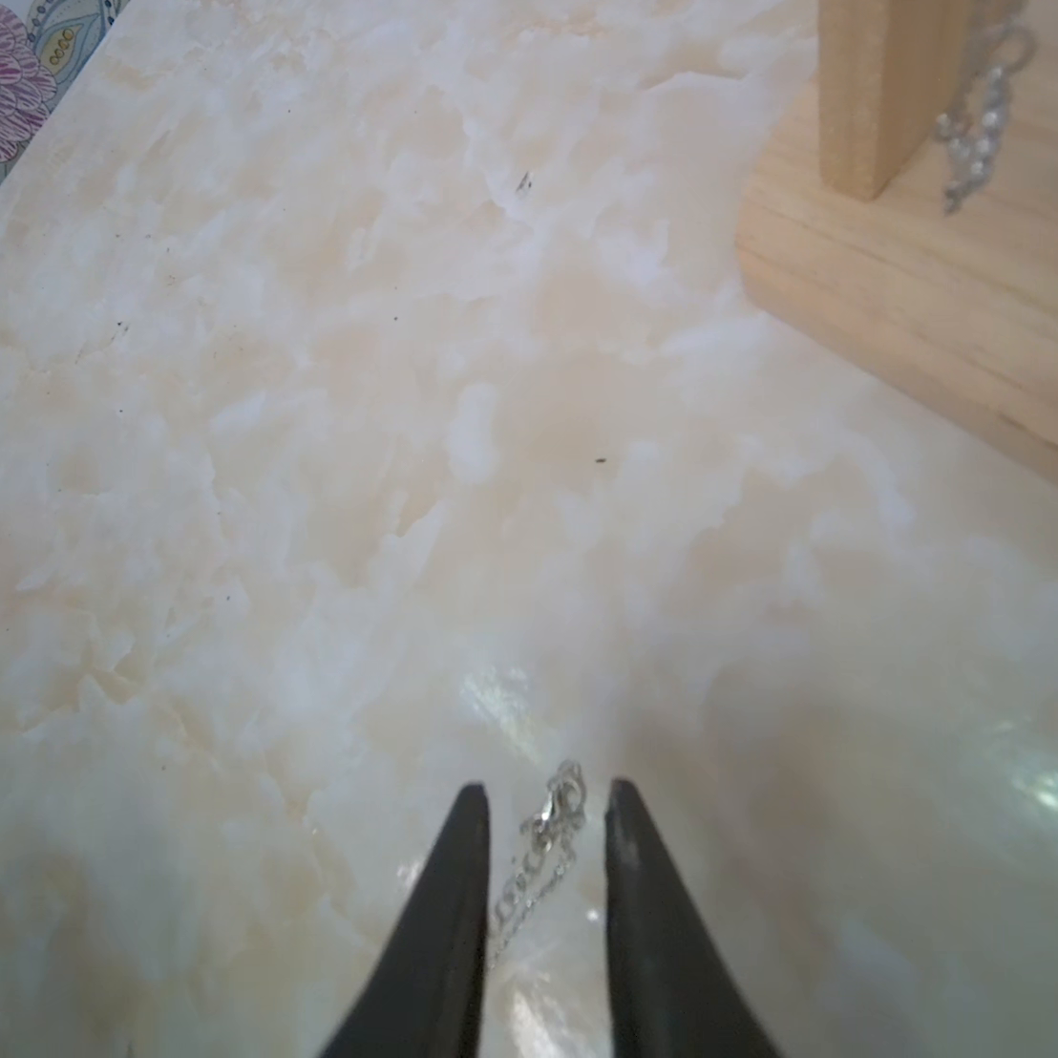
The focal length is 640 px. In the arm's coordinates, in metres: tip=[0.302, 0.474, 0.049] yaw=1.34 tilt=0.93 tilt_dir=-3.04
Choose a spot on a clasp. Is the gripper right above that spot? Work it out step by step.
Clasp: at (563, 801)
Where the gripper would land: (616, 810)
Offset right in the picture ≈ -0.011 m
Offset up in the picture ≈ 0.002 m
Picture right, in the arm's axes = (cos(yaw), sin(yaw)) = (cos(1.34), sin(1.34)) = (0.229, 0.973)
Picture up, in the arm's axes = (-sin(yaw), cos(yaw)) = (-0.973, 0.229)
Move = offset right · picture right + offset up · picture up = -0.011 · (0.229, 0.973) + 0.002 · (-0.973, 0.229) = (-0.004, -0.010) m
New position = tip + move = (0.302, 0.474) + (-0.004, -0.010) = (0.298, 0.464) m
Distance to move = √((-0.004)² + (-0.010)²) = 0.011 m
Lined up (within 0.02 m)? 0.011 < 0.02, so yes
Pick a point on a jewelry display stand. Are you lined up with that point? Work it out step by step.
Jewelry display stand: at (1036, 288)
Where the gripper would land: (616, 810)
Offset right in the picture ≈ 0.082 m
Offset up in the picture ≈ 0.078 m
Picture right, in the arm's axes = (cos(yaw), sin(yaw)) = (cos(1.34), sin(1.34)) = (0.229, 0.973)
Picture up, in the arm's axes = (-sin(yaw), cos(yaw)) = (-0.973, 0.229)
Move = offset right · picture right + offset up · picture up = 0.082 · (0.229, 0.973) + 0.078 · (-0.973, 0.229) = (-0.057, 0.098) m
New position = tip + move = (0.302, 0.474) + (-0.057, 0.098) = (0.245, 0.572) m
Distance to move = √((-0.057)² + 0.098²) = 0.113 m
Lined up (within 0.02 m)? 0.113 ≥ 0.02, so no
